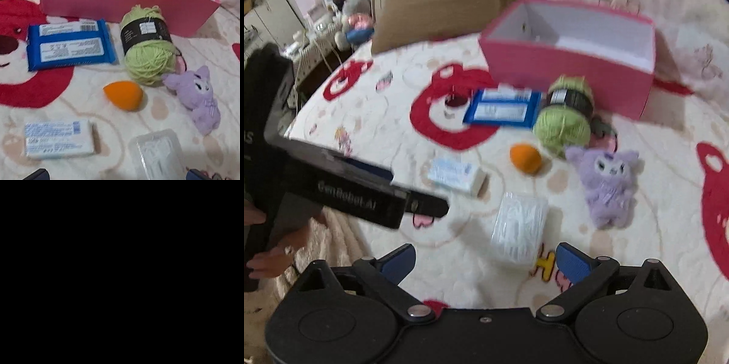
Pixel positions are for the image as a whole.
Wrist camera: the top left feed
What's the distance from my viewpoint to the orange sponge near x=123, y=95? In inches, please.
roughly 10.9 inches
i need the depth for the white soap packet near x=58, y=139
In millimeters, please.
roughly 240 millimeters
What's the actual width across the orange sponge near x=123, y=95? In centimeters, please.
roughly 5.2 centimeters
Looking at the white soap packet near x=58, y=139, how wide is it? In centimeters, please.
roughly 4.3 centimeters
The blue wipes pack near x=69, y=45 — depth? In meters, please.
roughly 0.290 meters
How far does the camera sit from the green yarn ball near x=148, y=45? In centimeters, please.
roughly 26.6 centimeters
